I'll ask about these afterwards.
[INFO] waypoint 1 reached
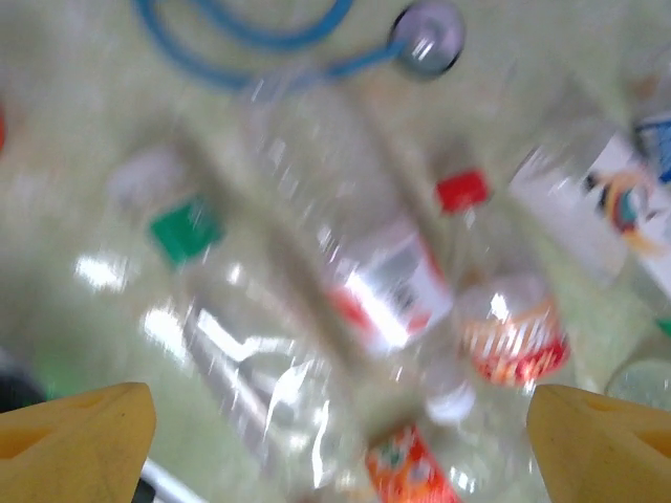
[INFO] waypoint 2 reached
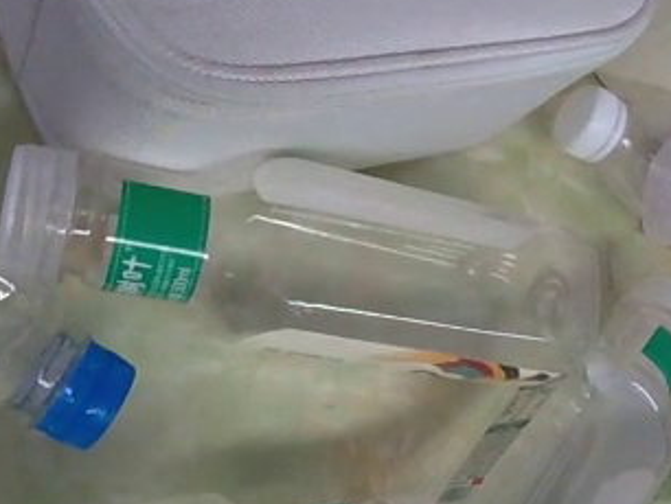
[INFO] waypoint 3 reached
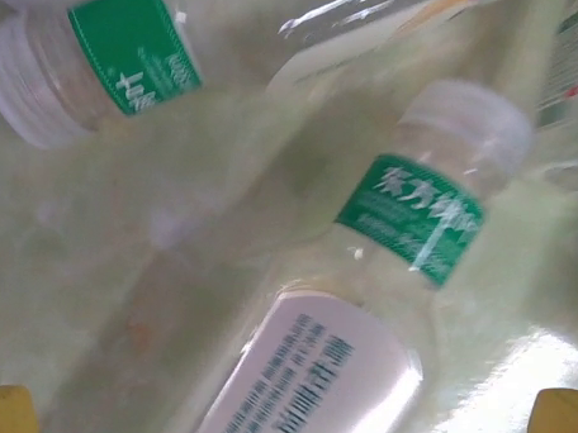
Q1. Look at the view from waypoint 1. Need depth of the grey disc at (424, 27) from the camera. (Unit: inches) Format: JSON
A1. {"estimate_in": 10.1}

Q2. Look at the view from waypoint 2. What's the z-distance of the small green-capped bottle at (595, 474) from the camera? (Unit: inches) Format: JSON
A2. {"estimate_in": 12.2}

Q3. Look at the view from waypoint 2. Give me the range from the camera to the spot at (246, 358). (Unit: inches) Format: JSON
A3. {"estimate_in": 12.5}

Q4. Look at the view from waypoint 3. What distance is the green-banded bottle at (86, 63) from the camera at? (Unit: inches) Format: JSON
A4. {"estimate_in": 5.6}

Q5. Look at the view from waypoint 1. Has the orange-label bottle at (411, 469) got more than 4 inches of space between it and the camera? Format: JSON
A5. {"estimate": true}

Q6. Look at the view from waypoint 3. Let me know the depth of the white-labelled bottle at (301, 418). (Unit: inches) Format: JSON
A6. {"estimate_in": 5.1}

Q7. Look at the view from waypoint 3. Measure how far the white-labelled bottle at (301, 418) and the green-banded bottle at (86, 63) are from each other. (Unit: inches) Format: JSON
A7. {"estimate_in": 4.6}

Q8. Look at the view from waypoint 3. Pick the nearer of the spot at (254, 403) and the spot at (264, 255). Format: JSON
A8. {"estimate": "spot at (254, 403)"}

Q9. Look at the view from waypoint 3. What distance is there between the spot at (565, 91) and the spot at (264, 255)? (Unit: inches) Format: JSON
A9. {"estimate_in": 4.7}

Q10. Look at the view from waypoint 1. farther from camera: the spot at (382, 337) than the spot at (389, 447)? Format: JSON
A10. {"estimate": false}

